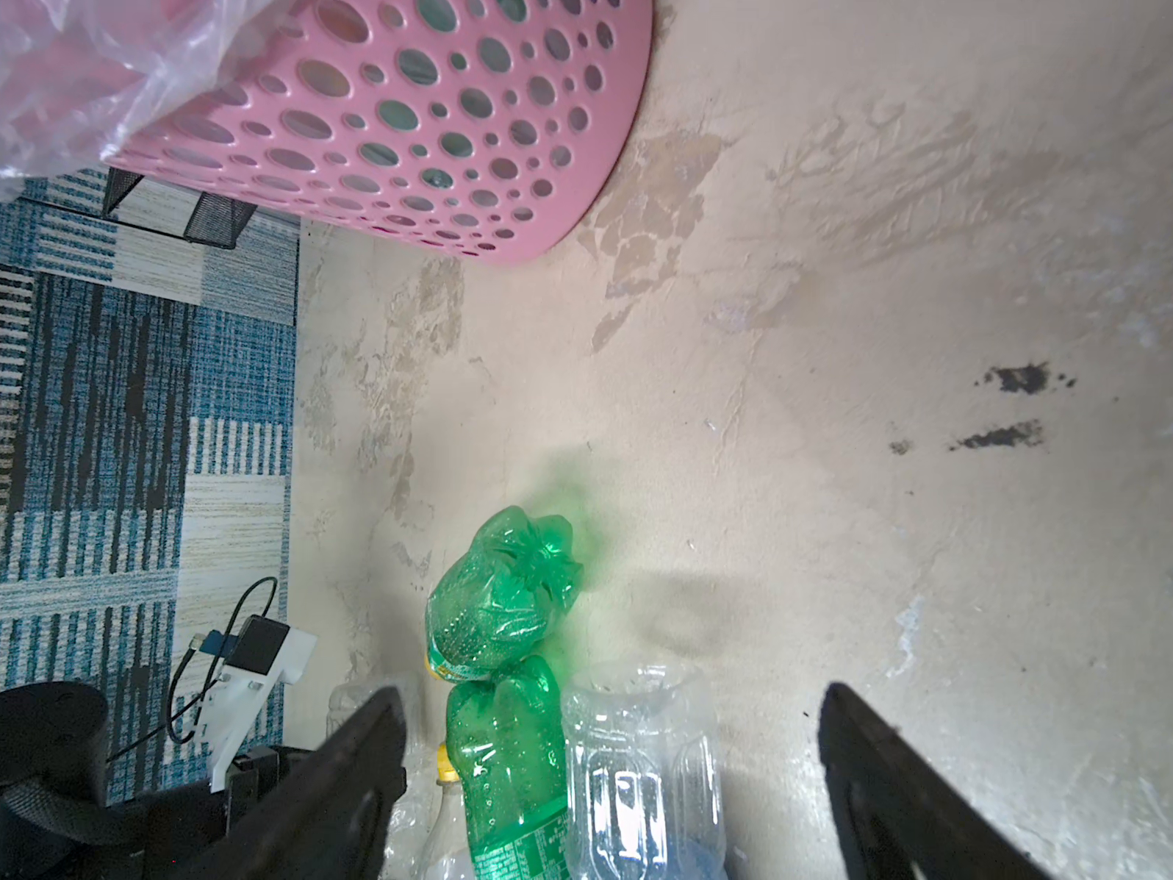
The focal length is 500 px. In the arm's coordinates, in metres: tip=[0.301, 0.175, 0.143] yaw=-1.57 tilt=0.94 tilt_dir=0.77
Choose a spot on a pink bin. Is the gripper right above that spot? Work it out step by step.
Pink bin: pixel (410, 135)
Where the gripper would land: (837, 616)
Error right in the image ≈ -0.119 m
Error up in the image ≈ 0.183 m
Image right, in the arm's axes = (cos(yaw), sin(yaw)) = (cos(-1.57), sin(-1.57)) = (0.001, -1.000)
Image up, in the arm's axes = (-sin(yaw), cos(yaw)) = (1.000, 0.001)
Move = error right × image right + error up × image up = -0.119 × (0.001, -1.000) + 0.183 × (1.000, 0.001) = (0.183, 0.119) m
Goal = tip + move = (0.301, 0.175) + (0.183, 0.119) = (0.484, 0.294) m
Distance to move = √(0.183² + 0.119²) = 0.218 m
Lined up (within 0.02 m)? 0.218 ≥ 0.02, so no
